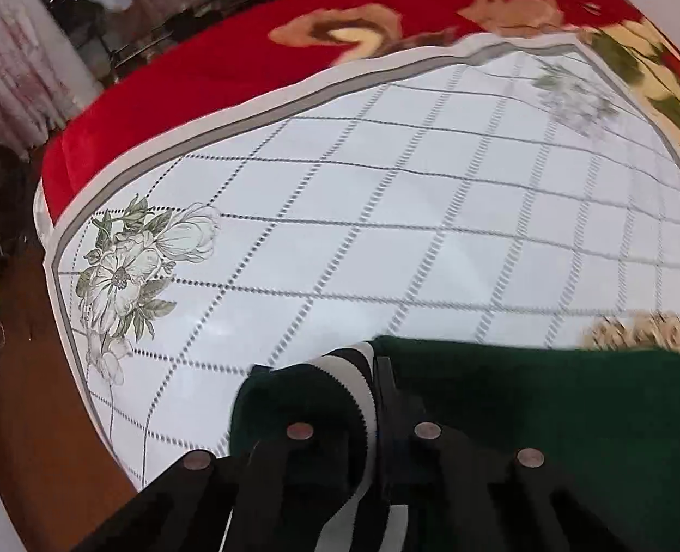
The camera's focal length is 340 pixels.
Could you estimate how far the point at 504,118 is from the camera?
about 29.5 cm
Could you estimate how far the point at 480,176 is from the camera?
about 27.1 cm
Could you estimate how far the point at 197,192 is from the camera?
about 28.2 cm
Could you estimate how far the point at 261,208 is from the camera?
about 27.4 cm
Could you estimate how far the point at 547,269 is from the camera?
about 23.6 cm
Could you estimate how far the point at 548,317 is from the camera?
about 22.2 cm
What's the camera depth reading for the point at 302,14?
about 37.3 cm
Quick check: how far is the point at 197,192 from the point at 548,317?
about 32.3 cm
